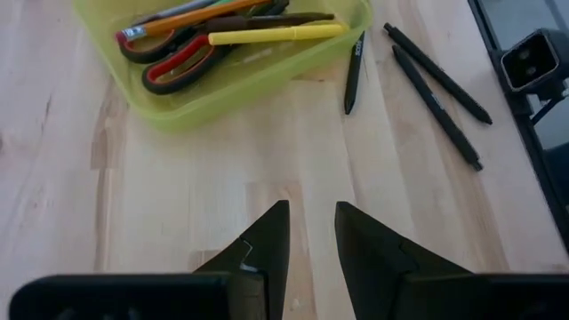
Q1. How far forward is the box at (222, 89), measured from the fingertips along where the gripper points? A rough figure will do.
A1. 15 centimeters.

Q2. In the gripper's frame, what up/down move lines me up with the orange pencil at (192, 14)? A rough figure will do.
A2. Up: 9 centimeters.

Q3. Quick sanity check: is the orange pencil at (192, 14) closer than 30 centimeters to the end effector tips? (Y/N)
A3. Y.

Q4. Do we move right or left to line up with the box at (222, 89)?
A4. Left.

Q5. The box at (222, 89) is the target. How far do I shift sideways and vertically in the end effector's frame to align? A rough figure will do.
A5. Left: 6 centimeters and up: 3 centimeters.

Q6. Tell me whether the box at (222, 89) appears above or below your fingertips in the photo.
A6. Above.

